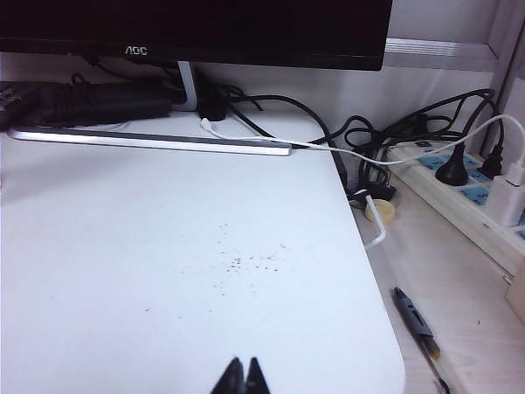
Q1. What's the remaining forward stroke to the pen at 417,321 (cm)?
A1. I'd say 16 centimetres.

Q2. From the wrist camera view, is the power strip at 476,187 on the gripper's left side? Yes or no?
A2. No

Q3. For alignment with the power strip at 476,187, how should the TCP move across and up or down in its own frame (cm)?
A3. Shift 22 centimetres right and 13 centimetres down.

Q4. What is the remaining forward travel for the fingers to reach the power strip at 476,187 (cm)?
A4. It's 34 centimetres.

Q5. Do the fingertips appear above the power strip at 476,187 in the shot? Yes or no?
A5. No.

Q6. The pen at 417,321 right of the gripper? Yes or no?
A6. Yes

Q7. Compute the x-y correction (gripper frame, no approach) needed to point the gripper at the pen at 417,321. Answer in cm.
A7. It's 11 centimetres right and 15 centimetres down.

